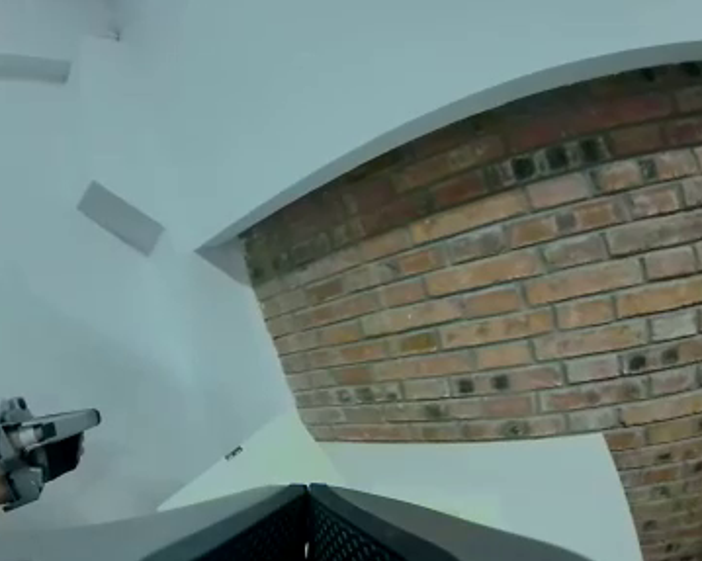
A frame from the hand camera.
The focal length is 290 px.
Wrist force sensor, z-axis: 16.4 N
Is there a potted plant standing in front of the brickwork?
No, there is not.
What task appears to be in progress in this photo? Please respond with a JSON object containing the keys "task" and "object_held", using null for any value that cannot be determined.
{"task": null, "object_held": null}
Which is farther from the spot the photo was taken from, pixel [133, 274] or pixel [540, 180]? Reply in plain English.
Pixel [133, 274].
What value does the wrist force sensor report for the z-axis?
16.4 N
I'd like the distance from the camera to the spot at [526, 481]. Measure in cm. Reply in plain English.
44 centimetres from the camera.
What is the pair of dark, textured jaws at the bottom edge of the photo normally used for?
Grasping and holding objects
